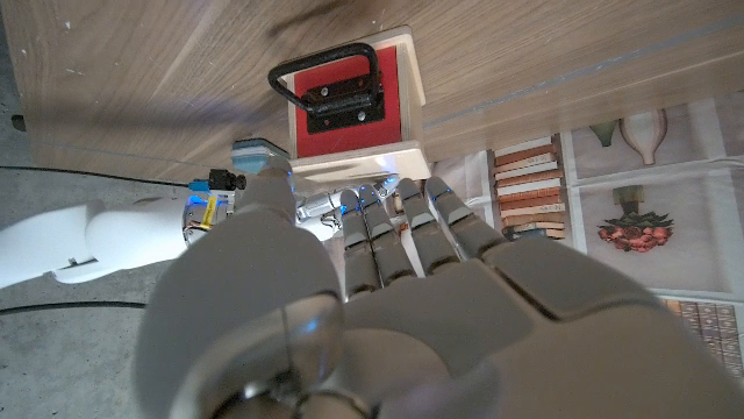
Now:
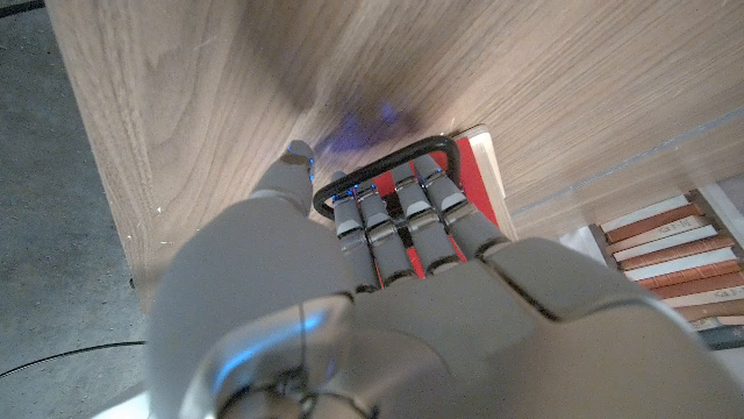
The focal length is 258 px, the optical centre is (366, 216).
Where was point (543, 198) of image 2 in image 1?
[454, 113]
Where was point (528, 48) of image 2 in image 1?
out of view
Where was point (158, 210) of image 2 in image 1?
[67, 25]
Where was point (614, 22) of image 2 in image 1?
out of view
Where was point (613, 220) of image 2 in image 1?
[503, 148]
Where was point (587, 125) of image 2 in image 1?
[487, 50]
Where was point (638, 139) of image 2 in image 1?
[522, 75]
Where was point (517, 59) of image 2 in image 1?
out of view
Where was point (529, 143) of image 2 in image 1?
[444, 54]
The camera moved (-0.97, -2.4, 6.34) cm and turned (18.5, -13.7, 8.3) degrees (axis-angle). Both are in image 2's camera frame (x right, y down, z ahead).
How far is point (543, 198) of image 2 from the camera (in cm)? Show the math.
Match in image 1: (454, 113)
Lens distortion: small, but non-square pixels can throw off triangulation
Depth by eye ~ 36.7 cm
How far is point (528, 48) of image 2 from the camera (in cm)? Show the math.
Match in image 1: out of view, so can't triangulate
Depth by eye ~ 15.0 cm
